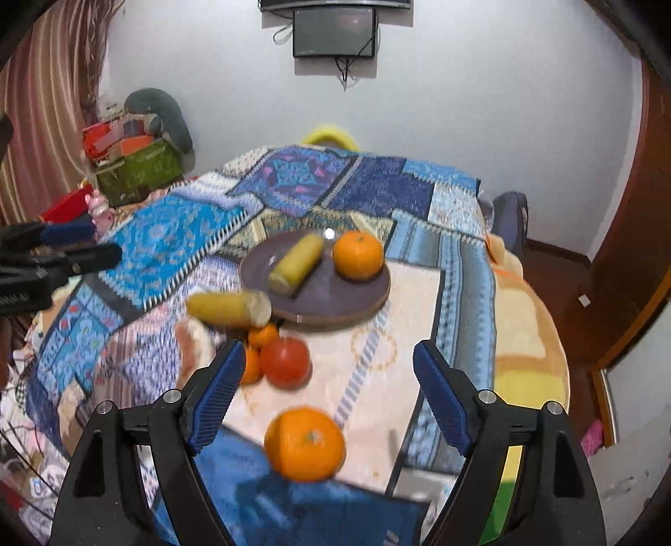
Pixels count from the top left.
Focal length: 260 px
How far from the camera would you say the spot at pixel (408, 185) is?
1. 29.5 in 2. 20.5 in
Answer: 2
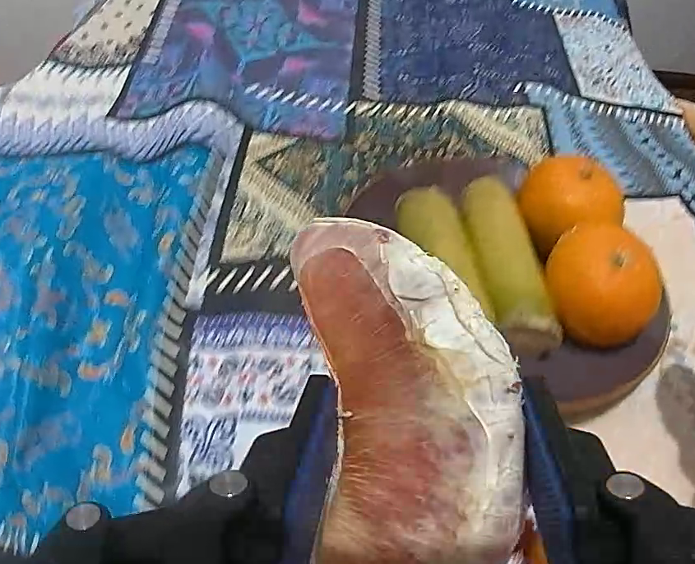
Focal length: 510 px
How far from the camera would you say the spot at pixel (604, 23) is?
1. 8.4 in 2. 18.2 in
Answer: 2
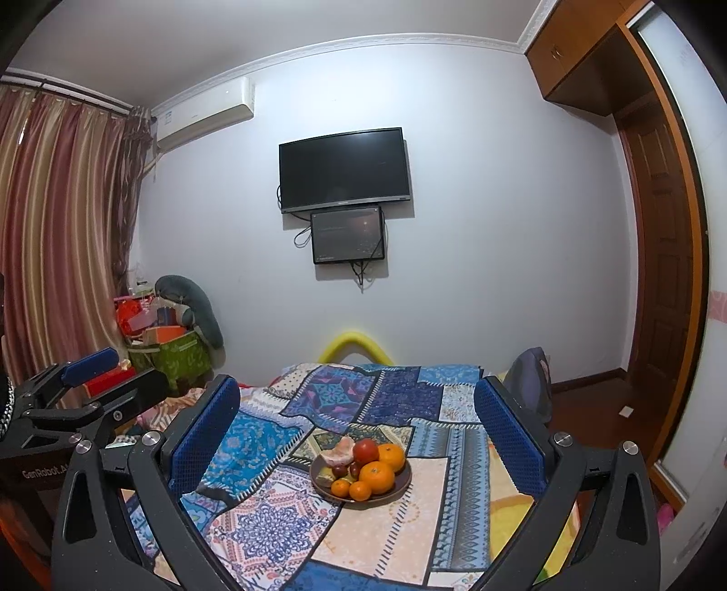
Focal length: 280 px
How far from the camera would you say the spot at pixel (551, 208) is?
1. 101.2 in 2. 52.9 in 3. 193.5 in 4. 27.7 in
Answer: 2
